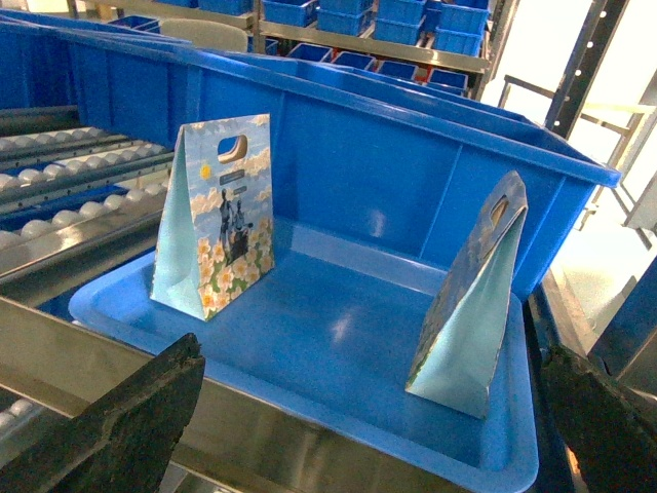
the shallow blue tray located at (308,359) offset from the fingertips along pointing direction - 16 cm.
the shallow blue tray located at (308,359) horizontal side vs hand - Left.
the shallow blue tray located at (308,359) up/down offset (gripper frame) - 16 cm down.
